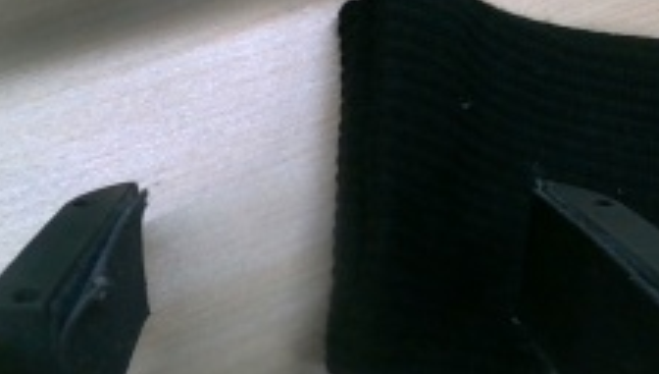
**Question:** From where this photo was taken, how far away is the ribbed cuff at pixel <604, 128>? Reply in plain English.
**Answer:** I'd estimate 13.7 centimeters.

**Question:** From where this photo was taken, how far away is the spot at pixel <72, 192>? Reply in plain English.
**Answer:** I'd estimate 11.2 centimeters.

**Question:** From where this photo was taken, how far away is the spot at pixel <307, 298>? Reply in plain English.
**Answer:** I'd estimate 12.0 centimeters.

